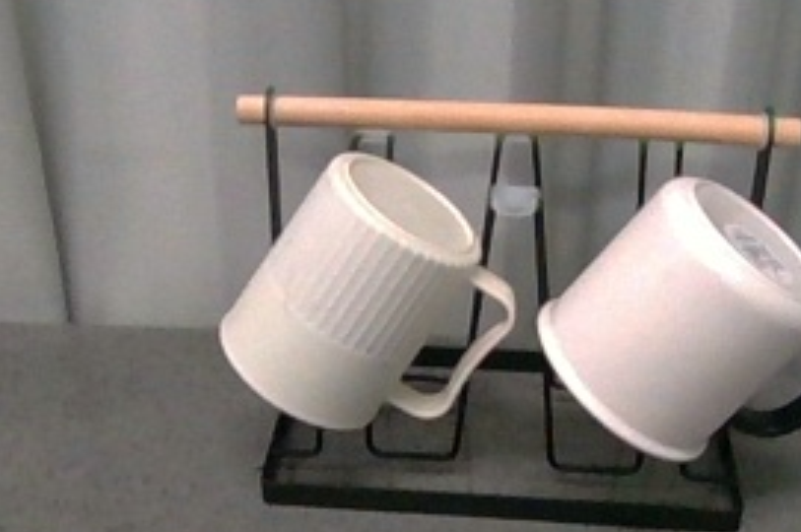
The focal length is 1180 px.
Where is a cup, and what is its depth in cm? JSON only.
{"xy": [326, 332], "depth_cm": 48.9}
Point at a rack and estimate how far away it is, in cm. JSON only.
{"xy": [515, 453], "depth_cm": 59.4}
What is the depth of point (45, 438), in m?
0.610
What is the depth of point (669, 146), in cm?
56.3
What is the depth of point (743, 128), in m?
0.505
